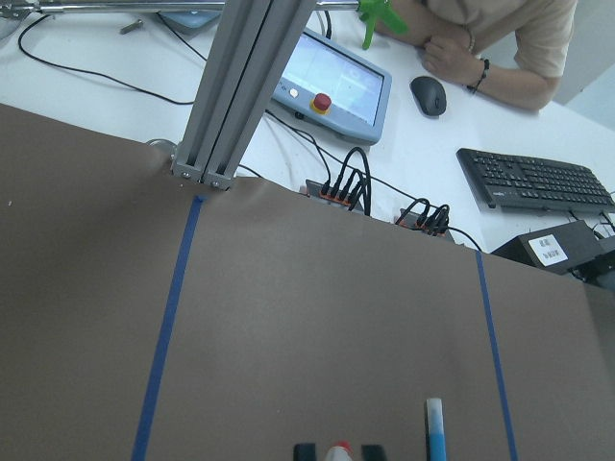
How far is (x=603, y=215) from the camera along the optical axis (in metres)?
1.059

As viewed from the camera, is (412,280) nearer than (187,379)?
No

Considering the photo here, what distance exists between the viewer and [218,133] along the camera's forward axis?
441mm

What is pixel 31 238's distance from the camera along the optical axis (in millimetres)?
400

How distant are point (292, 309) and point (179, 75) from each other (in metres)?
0.461

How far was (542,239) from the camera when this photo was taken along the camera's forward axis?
795 mm

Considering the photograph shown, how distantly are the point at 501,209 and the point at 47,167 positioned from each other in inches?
31.45

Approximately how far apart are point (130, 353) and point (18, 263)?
0.124 m

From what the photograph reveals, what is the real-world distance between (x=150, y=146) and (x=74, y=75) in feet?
0.817

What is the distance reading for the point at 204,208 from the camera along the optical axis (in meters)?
0.489

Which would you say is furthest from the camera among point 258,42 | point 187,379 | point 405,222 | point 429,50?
point 429,50

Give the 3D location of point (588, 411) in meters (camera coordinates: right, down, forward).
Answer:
(0.366, 0.234, 0.578)

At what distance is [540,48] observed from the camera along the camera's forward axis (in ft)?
3.605

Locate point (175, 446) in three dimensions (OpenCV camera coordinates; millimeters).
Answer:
(-108, 175, 364)

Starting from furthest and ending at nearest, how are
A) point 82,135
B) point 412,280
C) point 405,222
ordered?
point 405,222 > point 412,280 > point 82,135

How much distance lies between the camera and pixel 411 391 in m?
0.483

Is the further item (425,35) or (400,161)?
(425,35)

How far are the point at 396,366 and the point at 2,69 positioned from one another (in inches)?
25.07

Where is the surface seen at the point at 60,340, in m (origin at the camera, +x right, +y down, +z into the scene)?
(-0.205, 0.090, 0.368)

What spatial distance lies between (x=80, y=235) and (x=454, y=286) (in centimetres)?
44.8

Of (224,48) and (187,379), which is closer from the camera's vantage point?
(224,48)

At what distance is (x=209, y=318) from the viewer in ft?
1.411

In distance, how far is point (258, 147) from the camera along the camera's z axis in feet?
2.354
